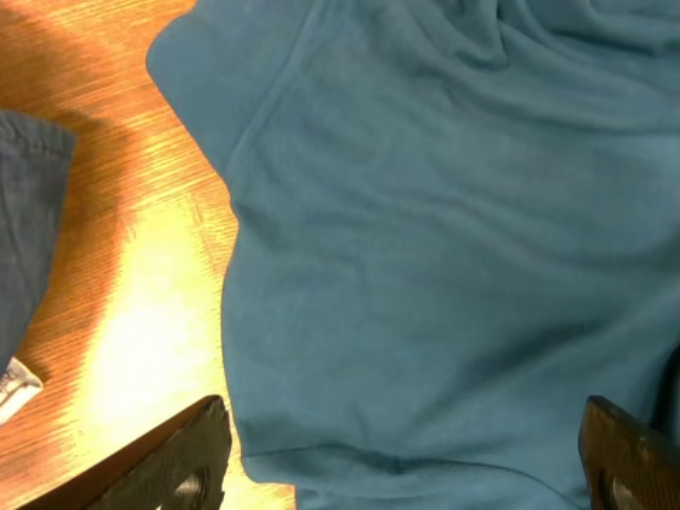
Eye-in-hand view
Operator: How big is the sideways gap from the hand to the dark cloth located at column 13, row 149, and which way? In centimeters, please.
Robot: 17.0 left
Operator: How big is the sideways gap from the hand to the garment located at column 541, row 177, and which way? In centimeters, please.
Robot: 8.5 right
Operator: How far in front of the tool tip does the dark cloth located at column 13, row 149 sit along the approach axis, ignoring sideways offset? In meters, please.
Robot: 0.125
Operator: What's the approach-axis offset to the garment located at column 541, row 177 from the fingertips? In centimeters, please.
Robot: 21.5
